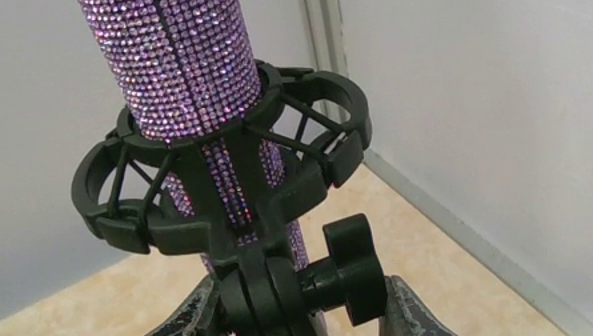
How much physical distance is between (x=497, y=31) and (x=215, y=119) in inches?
12.80

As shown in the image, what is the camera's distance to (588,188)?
0.406 meters

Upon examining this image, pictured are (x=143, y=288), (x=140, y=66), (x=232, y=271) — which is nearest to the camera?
(x=232, y=271)

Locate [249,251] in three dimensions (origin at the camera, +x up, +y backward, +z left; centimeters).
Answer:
(-1.9, -13.0, 1.0)

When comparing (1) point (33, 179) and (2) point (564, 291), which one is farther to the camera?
(1) point (33, 179)

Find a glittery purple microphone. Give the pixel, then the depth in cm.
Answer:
(161, 18), 14.7 cm

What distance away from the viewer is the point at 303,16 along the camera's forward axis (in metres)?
0.645

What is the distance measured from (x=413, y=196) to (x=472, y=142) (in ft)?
0.381

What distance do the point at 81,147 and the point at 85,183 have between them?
1.479 feet

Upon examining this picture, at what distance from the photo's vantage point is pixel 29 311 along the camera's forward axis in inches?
22.80

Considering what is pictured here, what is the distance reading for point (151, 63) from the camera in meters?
0.153

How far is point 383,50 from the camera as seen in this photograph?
0.581 meters

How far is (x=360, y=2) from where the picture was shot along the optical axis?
22.86 inches

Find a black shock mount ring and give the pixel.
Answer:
[120, 184]

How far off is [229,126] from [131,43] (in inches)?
1.31

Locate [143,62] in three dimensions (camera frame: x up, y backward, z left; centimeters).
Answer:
(2.7, -15.3, 3.9)

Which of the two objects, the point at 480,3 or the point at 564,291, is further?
the point at 564,291

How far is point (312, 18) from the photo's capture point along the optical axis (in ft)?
2.078

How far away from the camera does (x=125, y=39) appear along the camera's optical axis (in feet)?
0.494
